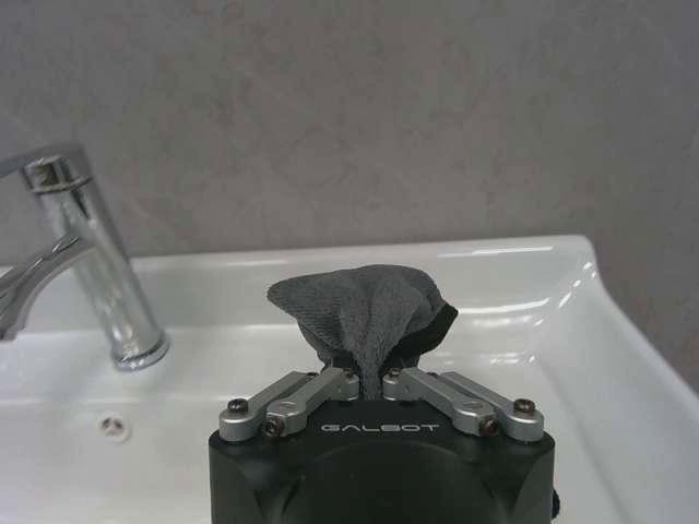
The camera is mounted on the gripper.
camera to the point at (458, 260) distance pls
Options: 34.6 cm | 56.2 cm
34.6 cm
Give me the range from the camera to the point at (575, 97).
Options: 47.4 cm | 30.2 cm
30.2 cm
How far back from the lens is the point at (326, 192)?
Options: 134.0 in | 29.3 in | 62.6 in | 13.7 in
13.7 in
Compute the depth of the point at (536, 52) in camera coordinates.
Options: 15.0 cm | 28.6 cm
28.6 cm
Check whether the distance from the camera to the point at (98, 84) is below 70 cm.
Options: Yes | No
Yes
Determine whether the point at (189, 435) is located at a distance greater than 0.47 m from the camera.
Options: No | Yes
No
